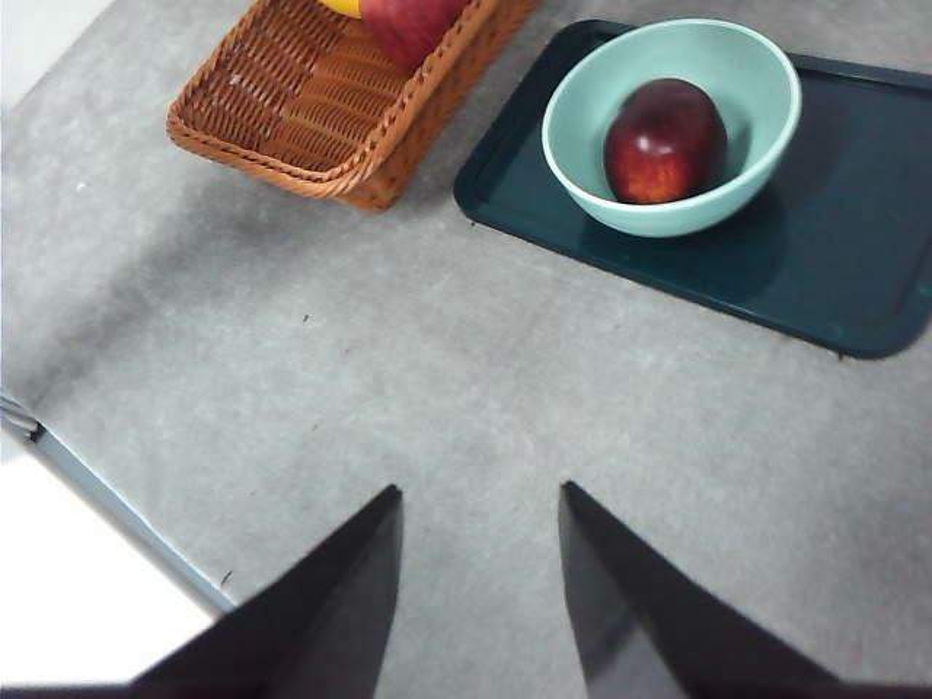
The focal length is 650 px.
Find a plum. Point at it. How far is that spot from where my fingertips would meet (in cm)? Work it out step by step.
Where the fingertips would meet: at (482, 505), depth ≈ 12.3 cm
Plum: at (666, 141), depth ≈ 31.4 cm
Forward = object depth - fingertip depth = 31.4 - 12.3 = 19.1 cm
Right of the fingertips ≈ 8.9 cm
Down from the fingertips ≈ -12.8 cm
Total distance = √(forward² + right² + down²) = √(19.1² + 8.9² + (-12.8)²) = 24.7 cm
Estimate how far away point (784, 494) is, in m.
0.285
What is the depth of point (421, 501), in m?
0.337
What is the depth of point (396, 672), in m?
0.305
